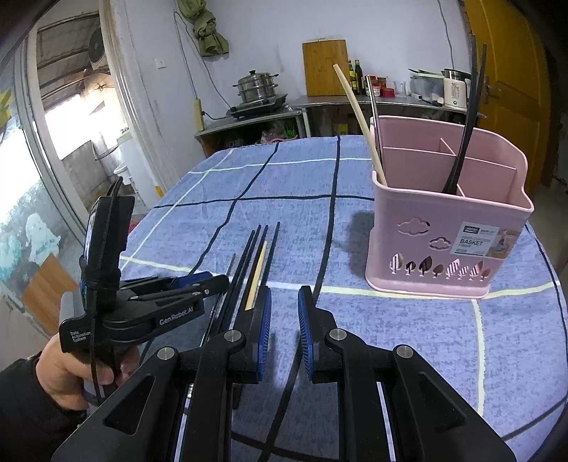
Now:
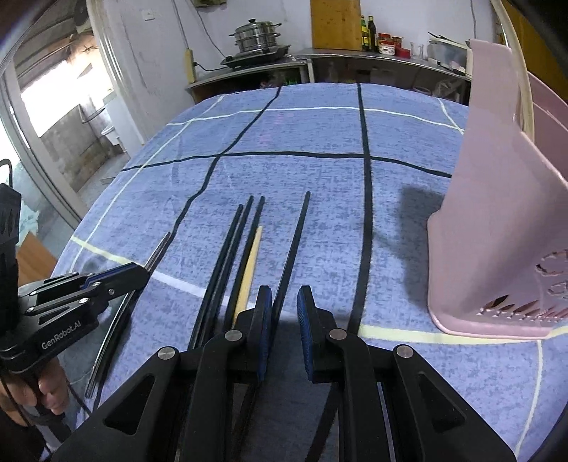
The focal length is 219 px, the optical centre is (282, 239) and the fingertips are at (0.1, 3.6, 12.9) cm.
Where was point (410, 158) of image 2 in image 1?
[365, 192]
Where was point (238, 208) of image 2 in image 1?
[251, 232]
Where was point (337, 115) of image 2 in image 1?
[318, 166]
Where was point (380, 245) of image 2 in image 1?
[335, 246]
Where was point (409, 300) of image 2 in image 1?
[352, 273]
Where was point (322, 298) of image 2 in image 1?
[299, 275]
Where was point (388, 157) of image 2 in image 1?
[348, 194]
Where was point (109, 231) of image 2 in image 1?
[153, 249]
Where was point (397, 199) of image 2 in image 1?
[349, 220]
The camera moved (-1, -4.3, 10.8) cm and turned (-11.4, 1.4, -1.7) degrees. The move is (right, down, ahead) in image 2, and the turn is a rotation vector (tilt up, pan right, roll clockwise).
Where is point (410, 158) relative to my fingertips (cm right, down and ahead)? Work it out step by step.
Match in image 1: (365, 192)
Lens distortion: too large to triangulate
Depth by eye ≈ 18.6 cm
Right of the camera ≈ 13.3 cm
Down from the camera ≈ -8.3 cm
Offset = (right, down, depth) − fingertips = (13.3, -8.3, 18.6) − (0.1, 3.6, 12.9) = (13.2, -11.9, 5.7) cm
Is that point where the fingertips would close? no
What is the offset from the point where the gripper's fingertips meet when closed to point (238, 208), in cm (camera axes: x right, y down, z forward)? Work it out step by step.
Match in image 1: (251, 232)
Lens distortion: too large to triangulate
Depth by eye ≈ 18.4 cm
Right of the camera = (x − centre x) × depth ÷ focal length = (238 − 282) × 18.4 ÷ 219 = -3.7 cm
Down from the camera = (y − centre y) × depth ÷ focal length = (208 − 239) × 18.4 ÷ 219 = -2.6 cm
Offset = (right, down, depth) − fingertips = (-3.7, -2.6, 18.4) − (0.1, 3.6, 12.9) = (-3.8, -6.2, 5.5) cm
Is that point where the fingertips would close? no
